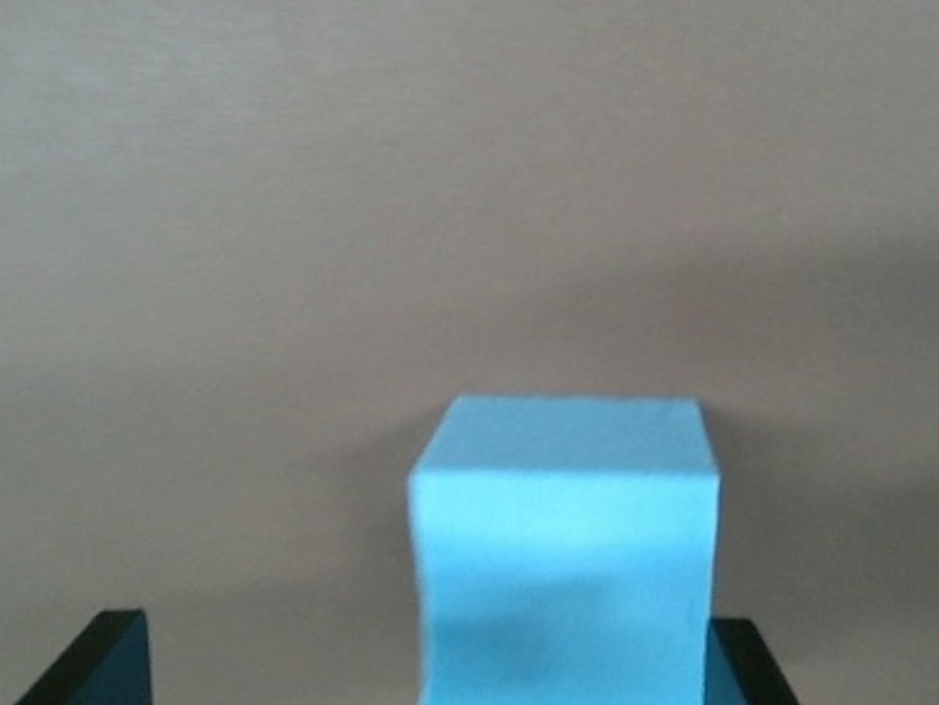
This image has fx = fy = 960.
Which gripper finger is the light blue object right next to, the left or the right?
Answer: The light blue object is right next to the right gripper finger.
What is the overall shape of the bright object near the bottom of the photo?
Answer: Blocky, with a flat top
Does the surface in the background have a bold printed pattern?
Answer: No, it is a plain greyish-brown surface with only soft shadows and faint grain.
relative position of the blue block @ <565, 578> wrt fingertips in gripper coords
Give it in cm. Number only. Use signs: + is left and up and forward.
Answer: (-2.4, +0.1, +2.3)
